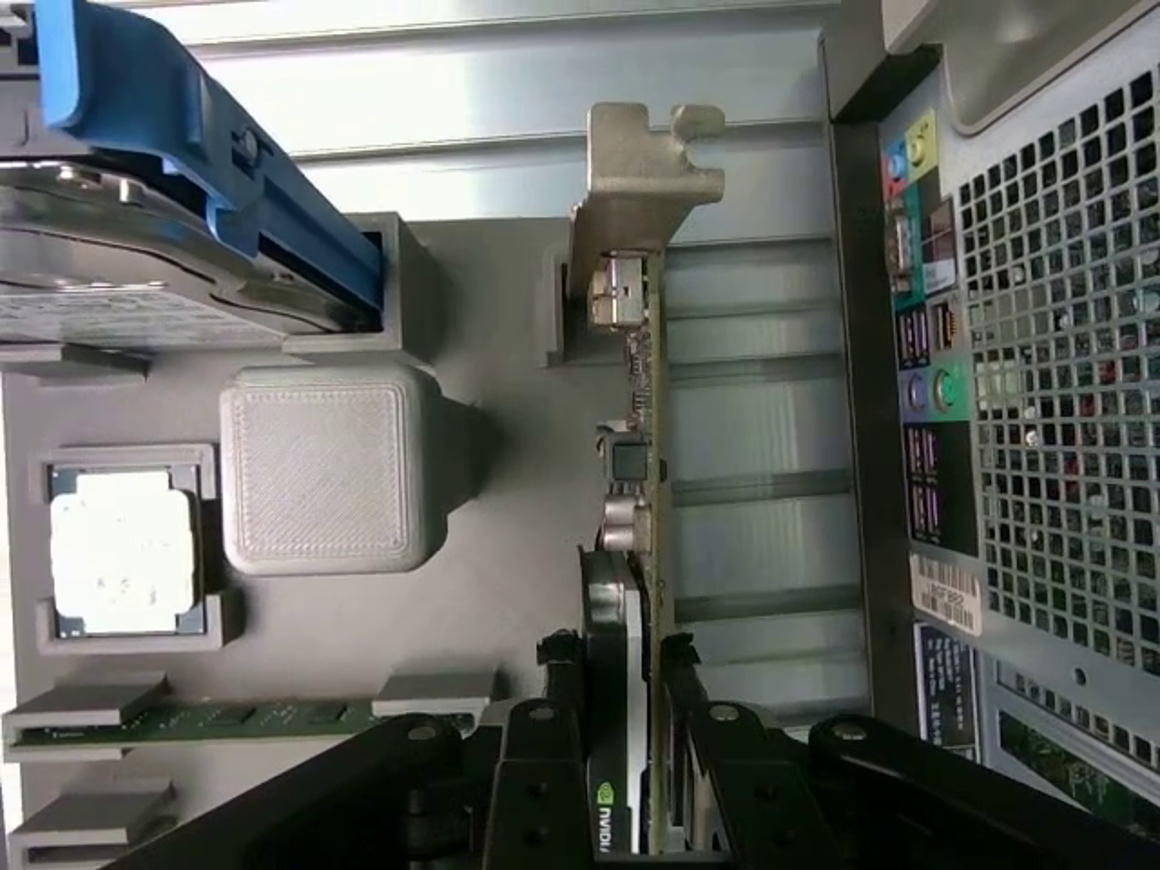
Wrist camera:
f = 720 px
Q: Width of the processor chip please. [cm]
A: About 4.4 centimetres
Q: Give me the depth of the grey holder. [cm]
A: About 23.7 centimetres
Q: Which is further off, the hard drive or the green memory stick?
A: The green memory stick
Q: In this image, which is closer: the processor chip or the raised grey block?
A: The raised grey block
